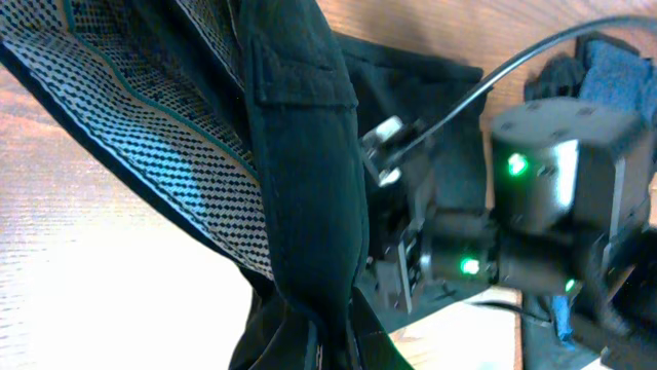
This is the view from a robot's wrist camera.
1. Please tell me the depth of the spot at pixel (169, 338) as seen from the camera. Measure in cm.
around 28.5 centimeters
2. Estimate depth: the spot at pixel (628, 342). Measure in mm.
around 160 millimeters
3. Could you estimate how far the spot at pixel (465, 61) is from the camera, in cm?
around 43.3 centimeters
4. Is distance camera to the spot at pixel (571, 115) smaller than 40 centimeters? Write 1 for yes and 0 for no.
1
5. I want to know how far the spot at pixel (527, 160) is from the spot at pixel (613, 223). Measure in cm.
around 5.2 centimeters
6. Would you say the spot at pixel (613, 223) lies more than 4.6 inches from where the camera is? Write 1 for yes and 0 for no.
1
